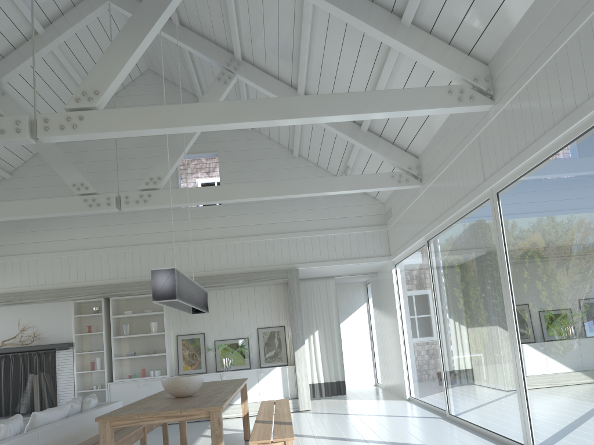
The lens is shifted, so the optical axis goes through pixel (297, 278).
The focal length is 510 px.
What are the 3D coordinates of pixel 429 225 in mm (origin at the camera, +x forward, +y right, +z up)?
(6640, 1721, 695)

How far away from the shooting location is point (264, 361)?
9011mm

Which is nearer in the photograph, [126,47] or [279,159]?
[126,47]

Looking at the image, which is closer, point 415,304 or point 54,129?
point 54,129

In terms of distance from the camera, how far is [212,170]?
12.7m

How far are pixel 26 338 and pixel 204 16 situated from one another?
5.87 m

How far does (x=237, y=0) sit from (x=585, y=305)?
15.8 feet

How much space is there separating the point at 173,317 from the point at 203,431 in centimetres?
247

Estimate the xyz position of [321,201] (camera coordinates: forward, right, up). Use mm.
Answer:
(9106, 429, 1376)

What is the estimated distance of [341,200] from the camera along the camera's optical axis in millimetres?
9117

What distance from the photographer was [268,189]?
6.74 m

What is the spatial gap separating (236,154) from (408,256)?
3.56m

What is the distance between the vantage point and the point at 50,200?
662 centimetres

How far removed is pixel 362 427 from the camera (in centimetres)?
654

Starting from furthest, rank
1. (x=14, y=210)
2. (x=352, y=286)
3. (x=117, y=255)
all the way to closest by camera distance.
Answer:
(x=352, y=286) → (x=117, y=255) → (x=14, y=210)

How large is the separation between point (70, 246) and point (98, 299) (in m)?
1.06

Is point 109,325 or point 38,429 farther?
point 109,325

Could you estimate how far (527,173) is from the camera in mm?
4125

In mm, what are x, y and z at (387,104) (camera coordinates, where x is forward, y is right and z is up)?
(4485, 791, 1533)

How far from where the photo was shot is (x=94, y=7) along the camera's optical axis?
6.97 m

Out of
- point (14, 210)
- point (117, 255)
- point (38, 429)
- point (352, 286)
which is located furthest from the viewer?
point (352, 286)

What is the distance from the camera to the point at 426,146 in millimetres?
6511

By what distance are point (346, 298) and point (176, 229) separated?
4.68 metres
